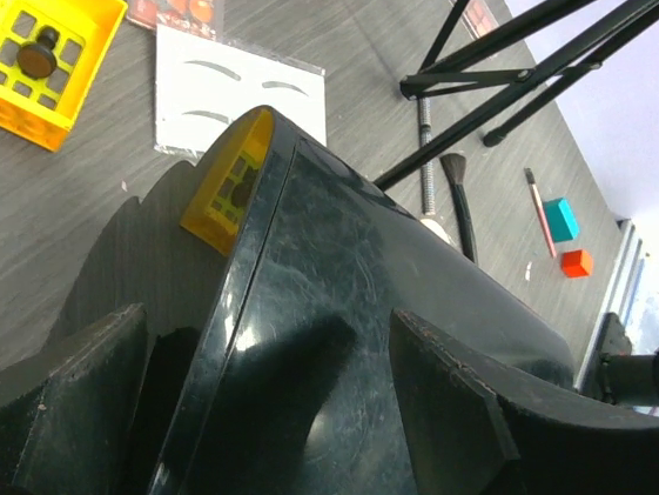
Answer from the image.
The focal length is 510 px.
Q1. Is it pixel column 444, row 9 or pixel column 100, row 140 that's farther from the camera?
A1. Pixel column 444, row 9

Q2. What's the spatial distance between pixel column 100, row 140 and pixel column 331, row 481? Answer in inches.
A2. 9.9 in

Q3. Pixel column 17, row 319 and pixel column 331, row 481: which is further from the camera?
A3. Pixel column 17, row 319

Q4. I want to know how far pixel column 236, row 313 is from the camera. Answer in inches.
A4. 5.2 in

